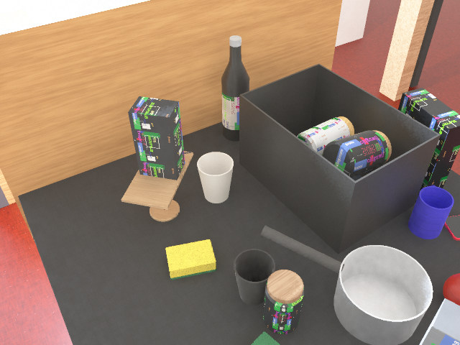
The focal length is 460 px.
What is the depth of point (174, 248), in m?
1.002
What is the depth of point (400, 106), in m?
1.137
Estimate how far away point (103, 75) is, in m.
1.105
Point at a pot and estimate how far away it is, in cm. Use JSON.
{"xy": [373, 290], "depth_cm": 95.4}
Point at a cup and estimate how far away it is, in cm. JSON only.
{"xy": [218, 182], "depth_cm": 108.8}
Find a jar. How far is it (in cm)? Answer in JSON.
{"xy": [283, 301], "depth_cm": 81.0}
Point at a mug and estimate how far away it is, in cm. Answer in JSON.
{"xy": [428, 216], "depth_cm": 101.3}
